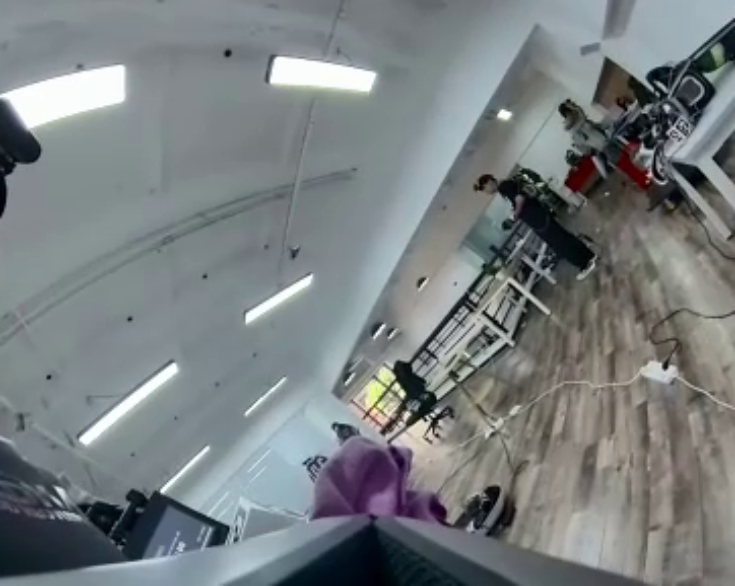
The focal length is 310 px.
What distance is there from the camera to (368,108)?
3823 millimetres

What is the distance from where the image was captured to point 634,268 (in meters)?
2.19

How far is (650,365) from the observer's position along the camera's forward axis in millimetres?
1198

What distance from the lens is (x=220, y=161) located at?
267.9 cm

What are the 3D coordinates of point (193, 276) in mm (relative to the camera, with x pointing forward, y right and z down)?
(3398, -2014, -257)

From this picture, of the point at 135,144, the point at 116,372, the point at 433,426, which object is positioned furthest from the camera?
the point at 433,426

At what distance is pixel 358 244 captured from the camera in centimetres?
509.2

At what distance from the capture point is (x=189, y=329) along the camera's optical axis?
12.515 feet

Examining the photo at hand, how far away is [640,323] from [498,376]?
2159 millimetres

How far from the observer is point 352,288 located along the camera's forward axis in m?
5.62

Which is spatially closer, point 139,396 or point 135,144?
point 135,144

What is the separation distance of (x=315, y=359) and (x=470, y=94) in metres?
5.10

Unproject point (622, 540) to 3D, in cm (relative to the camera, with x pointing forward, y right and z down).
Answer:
(64.3, 90.7, 80.1)

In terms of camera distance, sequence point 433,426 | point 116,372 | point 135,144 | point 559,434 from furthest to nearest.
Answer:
point 433,426, point 116,372, point 135,144, point 559,434

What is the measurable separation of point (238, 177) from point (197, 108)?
869 mm

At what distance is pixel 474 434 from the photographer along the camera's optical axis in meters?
2.74

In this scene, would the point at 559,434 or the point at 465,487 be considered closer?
the point at 559,434

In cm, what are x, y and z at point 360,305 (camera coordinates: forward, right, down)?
(567.2, -13.1, 21.6)

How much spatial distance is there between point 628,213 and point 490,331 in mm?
2499

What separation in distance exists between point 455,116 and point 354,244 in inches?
96.18

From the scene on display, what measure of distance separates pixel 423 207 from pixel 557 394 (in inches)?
118.91

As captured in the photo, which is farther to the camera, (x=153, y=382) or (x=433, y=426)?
(x=433, y=426)

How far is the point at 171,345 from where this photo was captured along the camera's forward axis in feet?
12.01
